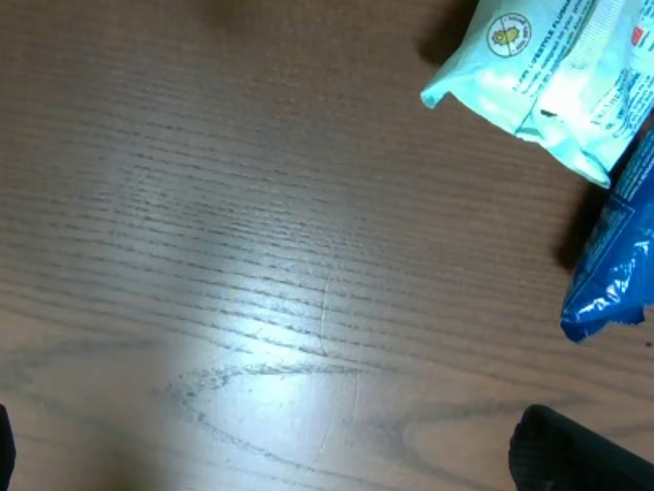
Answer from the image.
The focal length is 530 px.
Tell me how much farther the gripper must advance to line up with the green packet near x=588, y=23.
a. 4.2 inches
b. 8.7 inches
a
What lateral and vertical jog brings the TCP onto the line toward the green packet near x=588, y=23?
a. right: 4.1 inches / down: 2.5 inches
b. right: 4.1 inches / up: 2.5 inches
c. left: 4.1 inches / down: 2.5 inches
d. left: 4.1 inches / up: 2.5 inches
b
